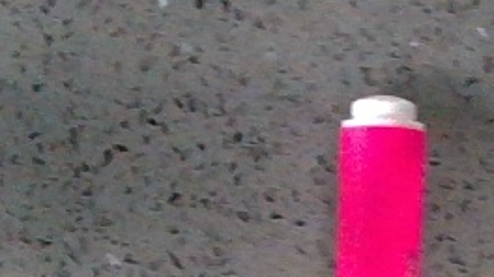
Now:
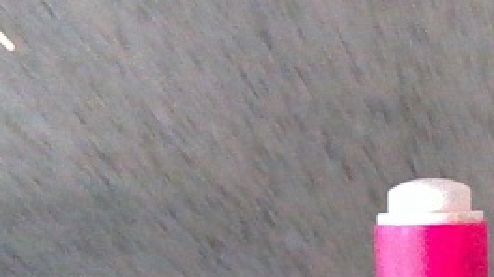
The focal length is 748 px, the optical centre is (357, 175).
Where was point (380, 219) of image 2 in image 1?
moved
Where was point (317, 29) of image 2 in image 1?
out of view
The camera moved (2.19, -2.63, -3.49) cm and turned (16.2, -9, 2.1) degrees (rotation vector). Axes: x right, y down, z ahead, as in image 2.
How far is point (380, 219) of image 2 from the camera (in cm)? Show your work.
In image 1: it moved, so can't triangulate
Depth ≈ 9.9 cm
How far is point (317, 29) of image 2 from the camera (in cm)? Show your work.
In image 1: out of view, so can't triangulate
Depth ≈ 21.6 cm
